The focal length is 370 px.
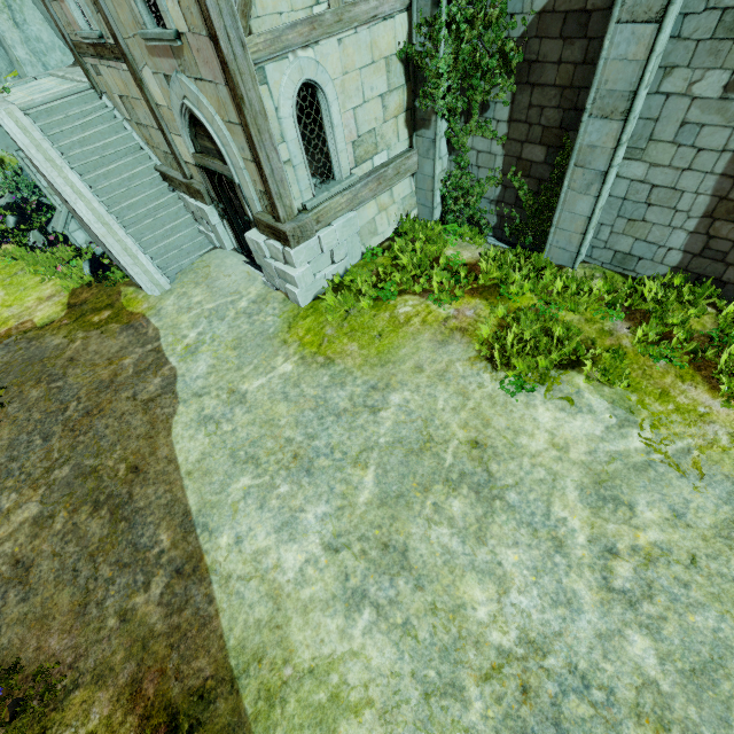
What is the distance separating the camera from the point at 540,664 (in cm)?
411

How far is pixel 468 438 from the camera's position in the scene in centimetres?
592

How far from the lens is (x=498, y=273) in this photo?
735 centimetres

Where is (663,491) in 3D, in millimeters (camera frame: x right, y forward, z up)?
(3859, 4777, -1620)

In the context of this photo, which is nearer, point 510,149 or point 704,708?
point 704,708

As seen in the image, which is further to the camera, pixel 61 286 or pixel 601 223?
pixel 61 286

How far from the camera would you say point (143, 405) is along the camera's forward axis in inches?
295

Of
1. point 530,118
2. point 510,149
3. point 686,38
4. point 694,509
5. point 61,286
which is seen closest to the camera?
point 694,509

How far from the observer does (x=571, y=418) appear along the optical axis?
18.5ft

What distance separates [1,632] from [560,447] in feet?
28.1

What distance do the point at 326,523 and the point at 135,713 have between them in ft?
9.94

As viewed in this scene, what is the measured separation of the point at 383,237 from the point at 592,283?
15.9ft

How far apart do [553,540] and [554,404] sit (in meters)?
2.05

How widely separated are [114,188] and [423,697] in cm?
1321

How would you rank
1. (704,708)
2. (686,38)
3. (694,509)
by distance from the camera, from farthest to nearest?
(686,38), (694,509), (704,708)

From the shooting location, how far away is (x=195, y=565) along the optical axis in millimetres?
5441

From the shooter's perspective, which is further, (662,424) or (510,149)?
(510,149)

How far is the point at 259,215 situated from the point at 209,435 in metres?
4.65

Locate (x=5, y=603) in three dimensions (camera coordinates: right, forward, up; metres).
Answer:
(-5.45, 5.53, -3.57)

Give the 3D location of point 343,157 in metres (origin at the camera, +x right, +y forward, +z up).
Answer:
(-0.49, 7.71, 4.40)

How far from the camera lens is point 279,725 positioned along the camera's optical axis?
4.13m

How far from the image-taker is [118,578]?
5535 mm

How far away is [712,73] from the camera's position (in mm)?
5207
